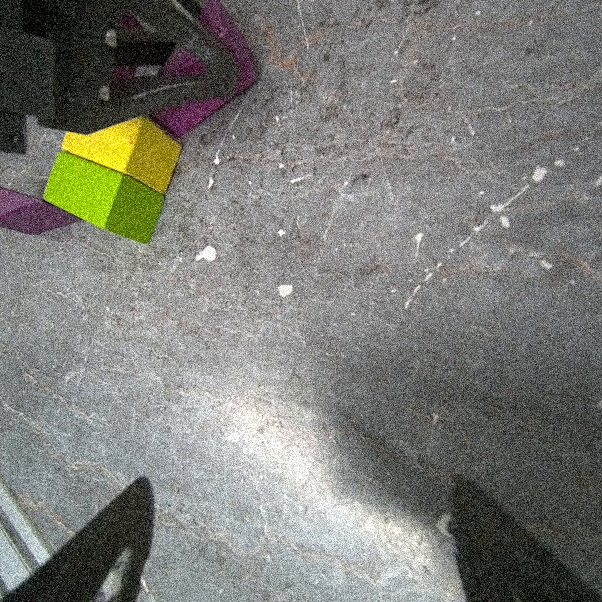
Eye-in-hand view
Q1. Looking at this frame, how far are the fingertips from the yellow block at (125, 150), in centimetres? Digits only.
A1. 17.5

